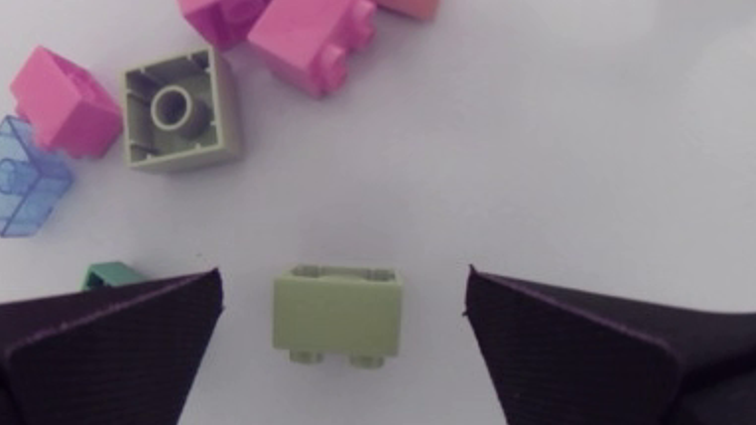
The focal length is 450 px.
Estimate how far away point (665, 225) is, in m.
0.129
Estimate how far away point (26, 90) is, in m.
0.119
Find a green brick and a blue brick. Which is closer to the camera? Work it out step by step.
Green brick: at (336, 304), depth ≈ 10.5 cm
Blue brick: at (18, 175), depth ≈ 12.7 cm
Comparison: 10.5 < 12.7
Closer: green brick
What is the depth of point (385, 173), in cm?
13.8
